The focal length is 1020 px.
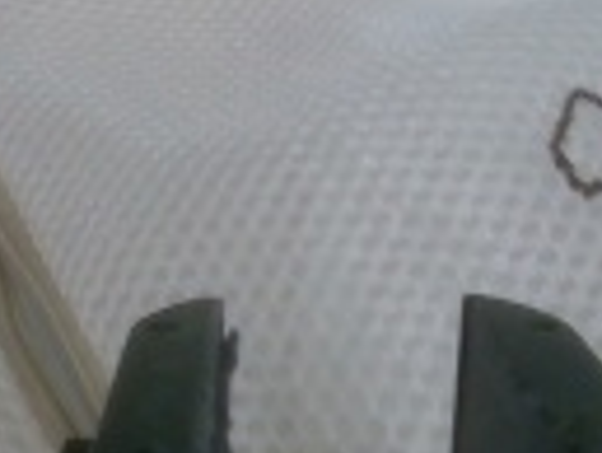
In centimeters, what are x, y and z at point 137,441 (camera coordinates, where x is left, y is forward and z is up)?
(1.2, 7.6, -1.6)

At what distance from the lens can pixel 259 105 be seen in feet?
0.666

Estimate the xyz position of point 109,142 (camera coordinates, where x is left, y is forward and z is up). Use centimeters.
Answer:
(3.7, 19.8, 1.6)

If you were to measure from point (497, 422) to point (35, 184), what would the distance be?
124mm

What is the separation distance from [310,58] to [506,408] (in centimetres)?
13.4

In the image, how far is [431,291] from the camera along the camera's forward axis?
17.0cm

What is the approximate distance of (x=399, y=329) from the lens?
6.56 inches

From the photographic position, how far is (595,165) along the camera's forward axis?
18.5cm

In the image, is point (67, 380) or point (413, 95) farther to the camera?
point (413, 95)

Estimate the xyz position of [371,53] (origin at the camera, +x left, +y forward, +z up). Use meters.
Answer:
(-0.014, 0.211, 0.035)

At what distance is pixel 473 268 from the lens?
173 mm

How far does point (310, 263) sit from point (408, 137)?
3.4 centimetres

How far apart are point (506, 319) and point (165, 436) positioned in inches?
1.50

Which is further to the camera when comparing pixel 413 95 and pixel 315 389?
pixel 413 95

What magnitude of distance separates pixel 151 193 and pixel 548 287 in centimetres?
7.3

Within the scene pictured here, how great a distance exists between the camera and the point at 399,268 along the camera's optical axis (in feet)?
0.569

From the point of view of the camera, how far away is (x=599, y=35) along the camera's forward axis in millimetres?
207

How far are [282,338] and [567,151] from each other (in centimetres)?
6.3

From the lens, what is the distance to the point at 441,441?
0.509 ft

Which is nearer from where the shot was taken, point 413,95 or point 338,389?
point 338,389

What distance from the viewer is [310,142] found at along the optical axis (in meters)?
0.195
